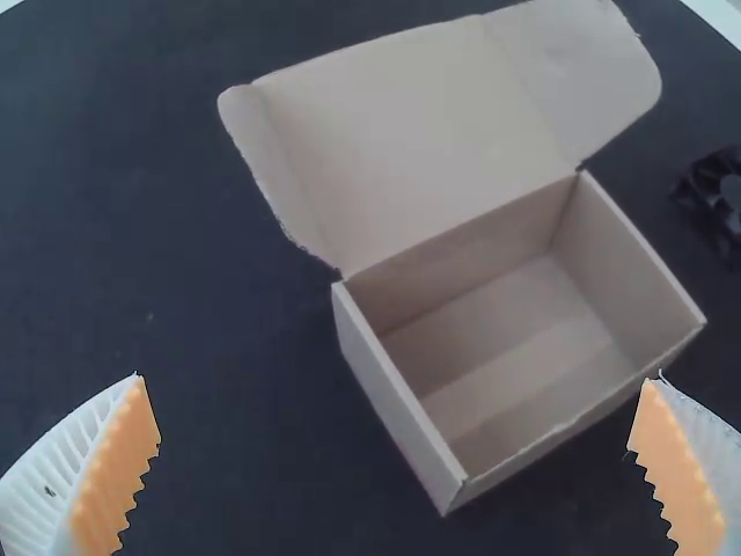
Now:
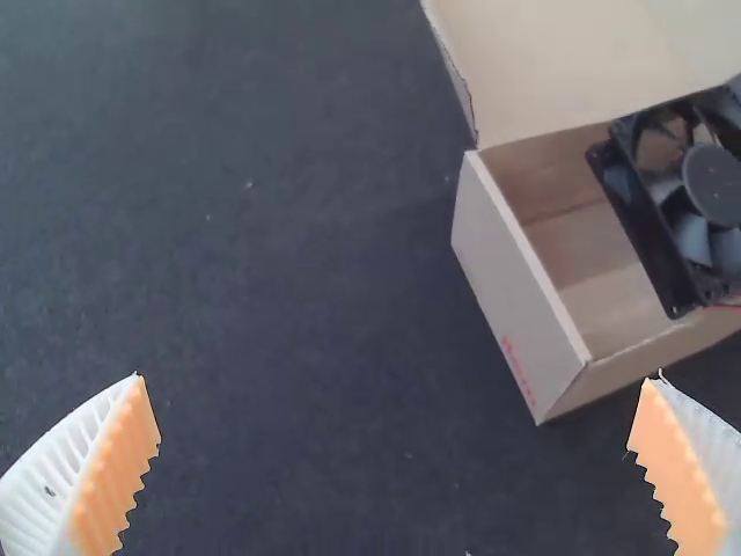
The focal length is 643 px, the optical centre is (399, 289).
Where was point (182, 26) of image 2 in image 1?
[71, 145]
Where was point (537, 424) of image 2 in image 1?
[442, 515]
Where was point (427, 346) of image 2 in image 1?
[330, 456]
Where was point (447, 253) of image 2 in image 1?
[338, 361]
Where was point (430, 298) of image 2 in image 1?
[327, 408]
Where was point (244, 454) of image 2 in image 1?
out of view
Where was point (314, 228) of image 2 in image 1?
[212, 353]
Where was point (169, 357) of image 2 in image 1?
hidden
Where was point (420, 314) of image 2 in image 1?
[320, 426]
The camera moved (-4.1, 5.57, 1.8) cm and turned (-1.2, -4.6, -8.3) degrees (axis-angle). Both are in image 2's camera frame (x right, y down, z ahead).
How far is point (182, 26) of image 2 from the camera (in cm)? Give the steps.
Match in image 1: (71, 145)
Lens distortion: too large to triangulate
Depth by eye ≈ 49.9 cm
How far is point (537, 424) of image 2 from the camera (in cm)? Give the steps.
Match in image 1: (442, 515)
Lens distortion: too large to triangulate
Depth by eye ≈ 33.7 cm
